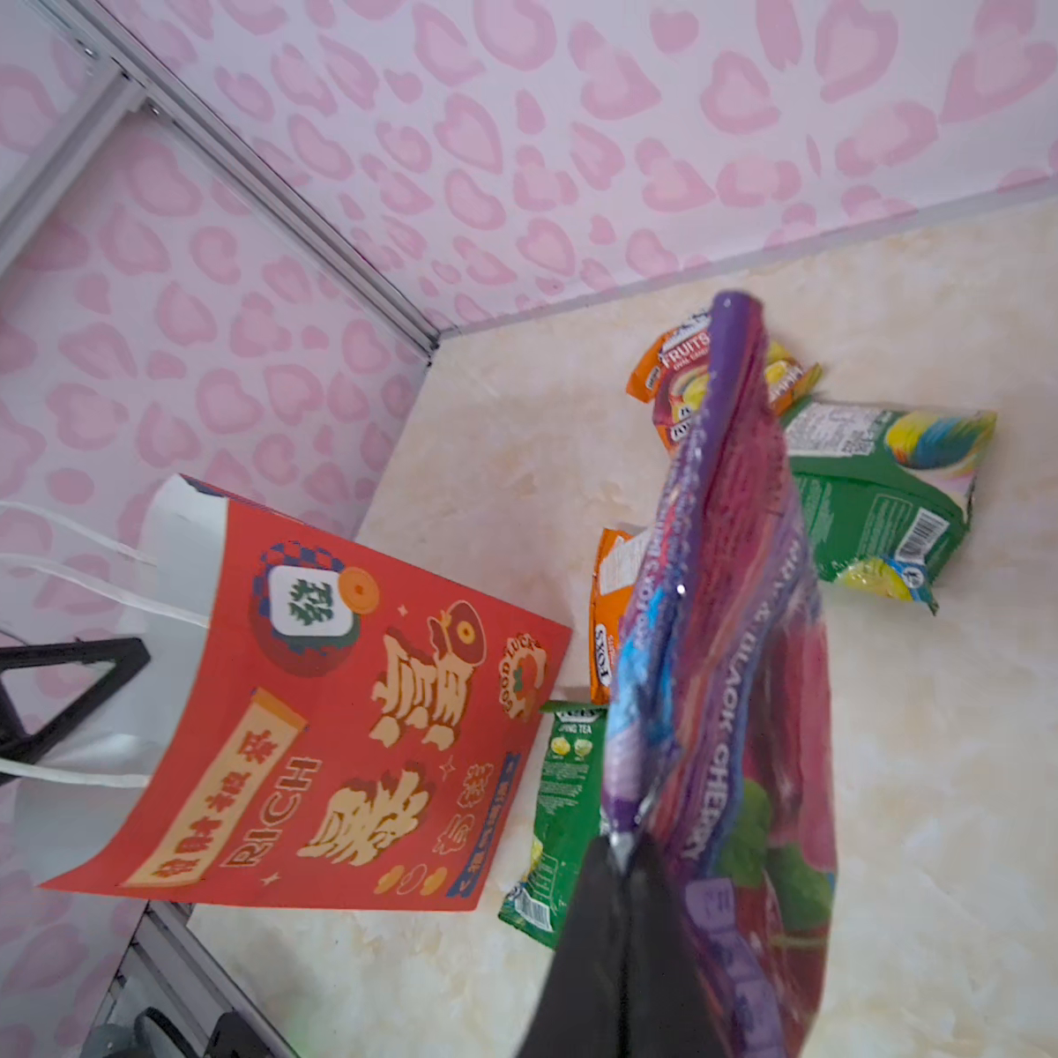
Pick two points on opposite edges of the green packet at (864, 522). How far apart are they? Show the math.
Actual size ~ 12.2 cm
Endpoints: (848, 585), (894, 408)
Apparent size = sqrt((894 - 848)**2 + (585 - 408)**2) = 183 px
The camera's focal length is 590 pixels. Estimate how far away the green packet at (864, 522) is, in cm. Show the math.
Distance = focal length * actual size / apparent size = 590 * 12.2 / 183 = 39.3 cm
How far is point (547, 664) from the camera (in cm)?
46.4
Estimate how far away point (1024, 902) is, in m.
0.283
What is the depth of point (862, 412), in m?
0.414
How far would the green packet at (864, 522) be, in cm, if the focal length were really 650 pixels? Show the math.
Distance = focal length * actual size / apparent size = 650 * 12.2 / 183 = 43.3 cm
